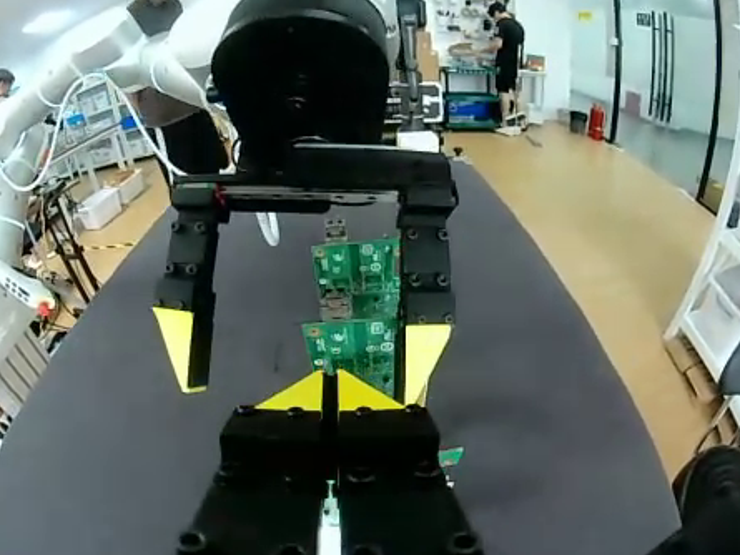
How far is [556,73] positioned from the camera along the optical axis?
11.519ft

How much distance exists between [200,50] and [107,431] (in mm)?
375

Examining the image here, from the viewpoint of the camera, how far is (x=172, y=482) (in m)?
0.227

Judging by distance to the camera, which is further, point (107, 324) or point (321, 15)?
point (107, 324)

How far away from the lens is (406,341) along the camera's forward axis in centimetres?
13.9

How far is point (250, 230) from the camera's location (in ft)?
1.854

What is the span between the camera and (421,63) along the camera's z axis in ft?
8.984

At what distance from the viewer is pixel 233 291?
0.436 metres

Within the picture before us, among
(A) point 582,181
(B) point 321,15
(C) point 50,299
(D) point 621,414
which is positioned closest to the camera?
(B) point 321,15

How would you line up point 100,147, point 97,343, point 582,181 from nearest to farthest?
point 97,343 → point 582,181 → point 100,147

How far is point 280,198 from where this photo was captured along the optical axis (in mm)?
164

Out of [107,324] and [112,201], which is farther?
[112,201]

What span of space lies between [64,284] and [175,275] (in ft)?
8.132

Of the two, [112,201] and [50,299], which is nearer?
[50,299]

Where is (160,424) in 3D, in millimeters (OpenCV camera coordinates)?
(-197, 147, 273)

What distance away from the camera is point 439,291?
145mm

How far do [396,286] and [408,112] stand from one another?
2285mm

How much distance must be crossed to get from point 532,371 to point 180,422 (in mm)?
340

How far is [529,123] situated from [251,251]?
4307 mm

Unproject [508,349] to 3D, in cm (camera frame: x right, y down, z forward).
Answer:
(14.1, 7.5, 33.5)

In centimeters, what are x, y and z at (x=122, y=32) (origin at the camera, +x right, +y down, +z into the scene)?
(-39.8, -39.3, 35.6)

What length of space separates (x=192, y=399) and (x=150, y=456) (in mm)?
75

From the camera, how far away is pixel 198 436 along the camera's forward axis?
269 mm
